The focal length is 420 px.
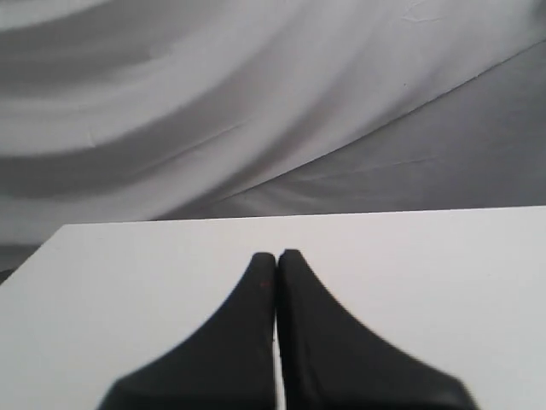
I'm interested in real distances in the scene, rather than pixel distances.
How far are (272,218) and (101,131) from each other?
25.57 inches

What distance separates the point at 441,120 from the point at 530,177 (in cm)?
30.5

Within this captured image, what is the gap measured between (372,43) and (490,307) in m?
0.700

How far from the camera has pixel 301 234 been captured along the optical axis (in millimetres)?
666

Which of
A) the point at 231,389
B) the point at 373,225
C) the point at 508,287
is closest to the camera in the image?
the point at 231,389

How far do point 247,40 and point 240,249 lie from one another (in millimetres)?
574

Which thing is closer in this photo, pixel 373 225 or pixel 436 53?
pixel 373 225

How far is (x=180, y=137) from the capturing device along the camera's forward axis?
1.142m

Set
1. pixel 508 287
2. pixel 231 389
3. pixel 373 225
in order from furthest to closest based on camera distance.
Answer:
pixel 373 225
pixel 508 287
pixel 231 389

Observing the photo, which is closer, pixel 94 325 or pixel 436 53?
pixel 94 325

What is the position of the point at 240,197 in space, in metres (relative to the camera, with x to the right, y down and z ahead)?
(-0.092, 0.034, 1.231)

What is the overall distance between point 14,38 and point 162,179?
49.5 centimetres

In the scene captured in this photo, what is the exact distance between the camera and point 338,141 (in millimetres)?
1131

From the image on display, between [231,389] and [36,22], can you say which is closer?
[231,389]

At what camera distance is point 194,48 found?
1.031 metres

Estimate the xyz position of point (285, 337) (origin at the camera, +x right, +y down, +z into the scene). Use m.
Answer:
(0.003, 0.037, 0.103)

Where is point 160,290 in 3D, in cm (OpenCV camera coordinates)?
(-15.6, 14.8, 59.4)

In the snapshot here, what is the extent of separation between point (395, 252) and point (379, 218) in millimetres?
90

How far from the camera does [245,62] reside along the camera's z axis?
1037 millimetres

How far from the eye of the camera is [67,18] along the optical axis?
3.284 feet

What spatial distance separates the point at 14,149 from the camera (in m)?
1.165

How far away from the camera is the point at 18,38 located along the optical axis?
40.59 inches

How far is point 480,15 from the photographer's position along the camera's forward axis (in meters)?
0.966
